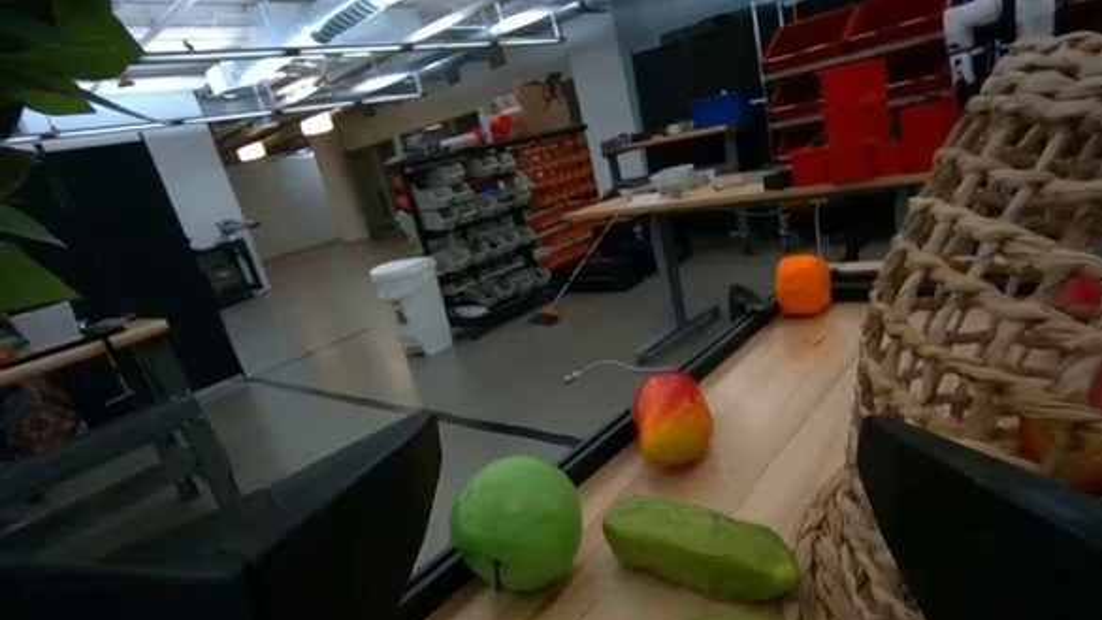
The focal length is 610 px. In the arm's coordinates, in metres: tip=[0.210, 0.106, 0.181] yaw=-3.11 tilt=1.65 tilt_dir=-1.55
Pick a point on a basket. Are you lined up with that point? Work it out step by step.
Basket: pixel (1061, 202)
Spot straight below the gripper: below the image
Offset right in the image ≈ 0.132 m
Offset up in the image ≈ 0.088 m
Image right, in the arm's axes = (cos(yaw), sin(yaw)) = (cos(-3.11), sin(-3.11)) = (-1.000, -0.032)
Image up, in the arm's axes = (-sin(yaw), cos(yaw)) = (0.032, -1.000)
Move = offset right × image right + offset up × image up = 0.132 × (-1.000, -0.032) + 0.088 × (0.032, -1.000) = (-0.129, -0.092) m
New position = tip + move = (0.210, 0.106) + (-0.129, -0.092) = (0.081, 0.014) m
Distance to move = √((-0.129)² + (-0.092)²) = 0.158 m
Lined up (within 0.02 m)? 0.158 ≥ 0.02, so no
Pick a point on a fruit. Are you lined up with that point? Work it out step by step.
Fruit: pixel (517, 511)
Spot straight below the gripper: below the image
Offset right in the image ≈ -0.091 m
Offset up in the image ≈ 0.222 m
Image right, in the arm's axes = (cos(yaw), sin(yaw)) = (cos(-3.11), sin(-3.11)) = (-1.000, -0.032)
Image up, in the arm's axes = (-sin(yaw), cos(yaw)) = (0.032, -1.000)
Move = offset right × image right + offset up × image up = -0.091 × (-1.000, -0.032) + 0.222 × (0.032, -1.000) = (0.098, -0.219) m
New position = tip + move = (0.210, 0.106) + (0.098, -0.219) = (0.308, -0.113) m
Distance to move = √(0.098² + (-0.219)²) = 0.240 m
Lined up (within 0.02 m)? 0.240 ≥ 0.02, so no
